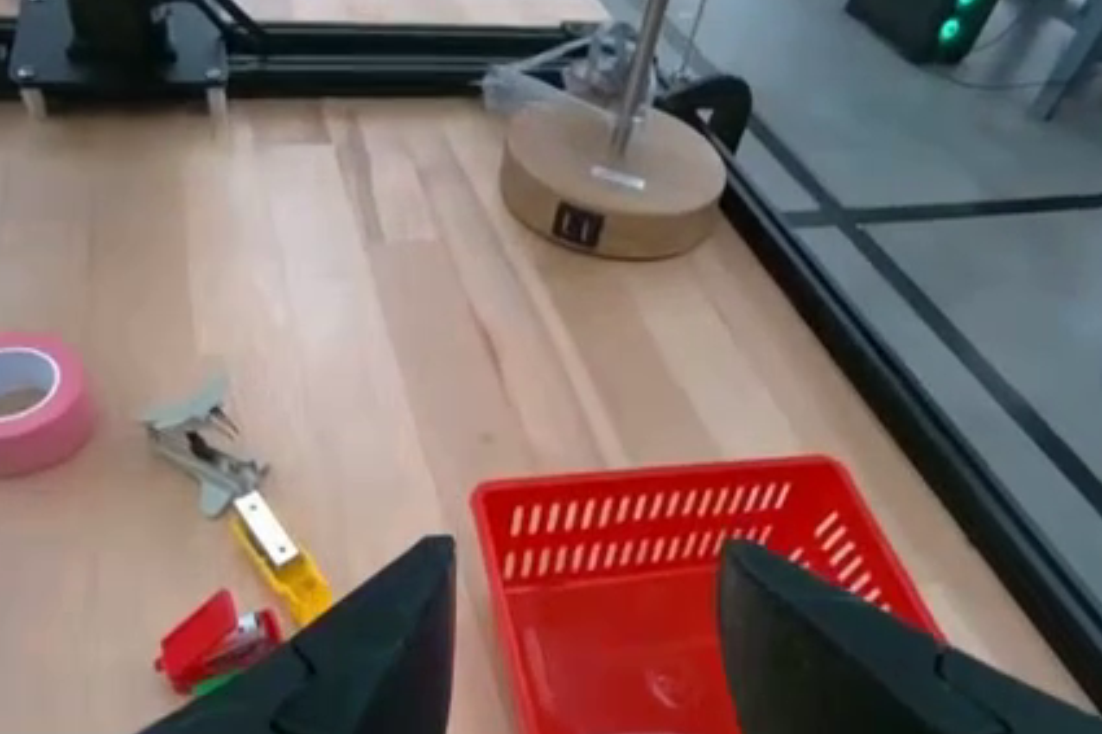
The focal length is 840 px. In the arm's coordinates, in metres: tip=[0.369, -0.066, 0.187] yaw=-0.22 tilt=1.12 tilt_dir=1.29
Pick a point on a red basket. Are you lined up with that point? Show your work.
Red basket: pixel (602, 540)
Going straight down, the gripper lands: below the image
Offset right in the image ≈ 0.048 m
Offset up in the image ≈ 0.139 m
Image right, in the arm's axes = (cos(yaw), sin(yaw)) = (cos(-0.22), sin(-0.22)) = (0.976, -0.218)
Image up, in the arm's axes = (-sin(yaw), cos(yaw)) = (0.218, 0.976)
Move = offset right * image right + offset up * image up = 0.048 * (0.976, -0.218) + 0.139 * (0.218, 0.976) = (0.077, 0.125) m
Goal = tip + move = (0.369, -0.066) + (0.077, 0.125) = (0.446, 0.059) m
Length of the move = sqrt(0.077^2 + 0.125^2) = 0.147 m
Lined up (within 0.02 m)? 0.147 >= 0.02, so no
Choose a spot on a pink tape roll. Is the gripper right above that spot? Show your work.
Pink tape roll: pixel (9, 405)
Going straight down, the gripper lands: below the image
Offset right in the image ≈ -0.203 m
Offset up in the image ≈ 0.190 m
Image right, in the arm's axes = (cos(yaw), sin(yaw)) = (cos(-0.22), sin(-0.22)) = (0.976, -0.218)
Image up, in the arm's axes = (-sin(yaw), cos(yaw)) = (0.218, 0.976)
Move = offset right * image right + offset up * image up = -0.203 * (0.976, -0.218) + 0.190 * (0.218, 0.976) = (-0.157, 0.230) m
Goal = tip + move = (0.369, -0.066) + (-0.157, 0.230) = (0.212, 0.164) m
Length of the move = sqrt((-0.157)^2 + 0.230^2) = 0.278 m
Lined up (within 0.02 m)? 0.278 >= 0.02, so no
